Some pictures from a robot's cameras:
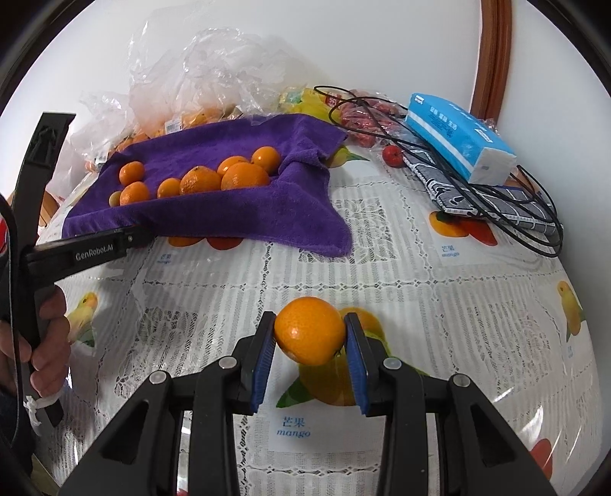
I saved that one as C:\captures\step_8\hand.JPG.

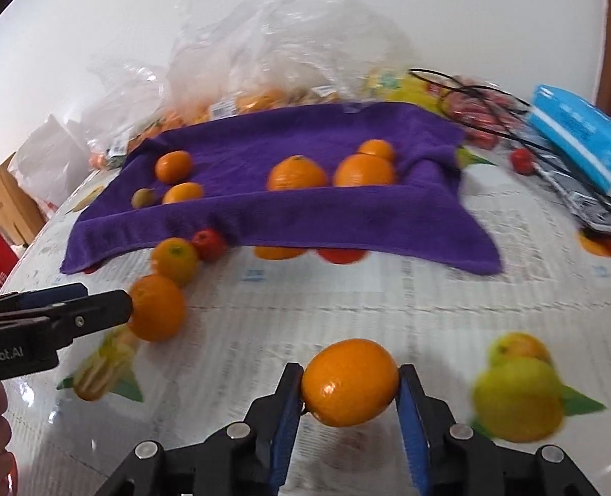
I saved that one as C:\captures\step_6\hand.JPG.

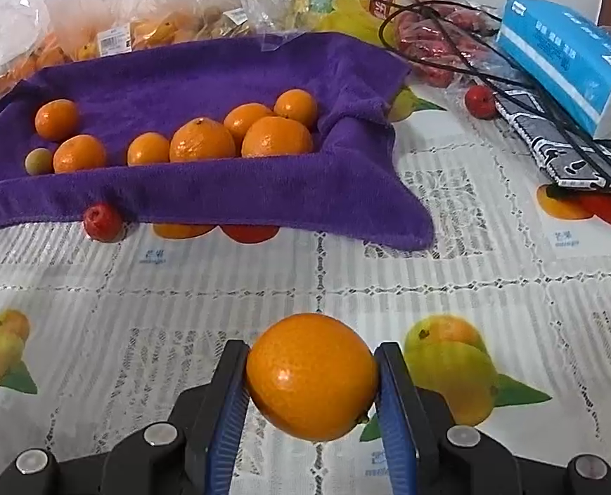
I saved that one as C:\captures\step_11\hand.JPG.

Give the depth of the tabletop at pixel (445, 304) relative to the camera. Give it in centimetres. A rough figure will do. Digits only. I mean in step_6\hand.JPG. 16
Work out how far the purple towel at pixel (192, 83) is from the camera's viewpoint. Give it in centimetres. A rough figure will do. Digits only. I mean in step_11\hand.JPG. 38
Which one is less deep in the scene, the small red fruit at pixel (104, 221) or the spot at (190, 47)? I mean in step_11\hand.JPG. small red fruit at pixel (104, 221)
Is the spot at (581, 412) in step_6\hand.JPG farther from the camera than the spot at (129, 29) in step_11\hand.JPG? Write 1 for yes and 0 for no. 0
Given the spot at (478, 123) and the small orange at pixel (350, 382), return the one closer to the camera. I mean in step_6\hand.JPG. small orange at pixel (350, 382)
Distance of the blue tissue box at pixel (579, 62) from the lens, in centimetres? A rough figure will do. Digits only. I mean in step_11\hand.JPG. 27
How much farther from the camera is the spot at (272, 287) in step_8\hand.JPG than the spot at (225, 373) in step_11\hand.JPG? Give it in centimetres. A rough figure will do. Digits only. 6
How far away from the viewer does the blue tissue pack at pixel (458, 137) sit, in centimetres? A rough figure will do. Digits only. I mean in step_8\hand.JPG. 21
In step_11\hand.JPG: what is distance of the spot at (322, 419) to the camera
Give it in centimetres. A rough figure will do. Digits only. 10
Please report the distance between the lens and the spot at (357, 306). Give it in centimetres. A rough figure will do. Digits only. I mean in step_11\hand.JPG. 21
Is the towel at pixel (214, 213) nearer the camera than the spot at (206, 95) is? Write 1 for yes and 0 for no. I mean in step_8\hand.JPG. 1
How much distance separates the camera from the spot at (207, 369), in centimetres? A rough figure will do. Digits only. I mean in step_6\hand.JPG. 15
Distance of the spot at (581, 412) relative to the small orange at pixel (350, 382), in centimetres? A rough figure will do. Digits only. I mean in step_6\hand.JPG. 12
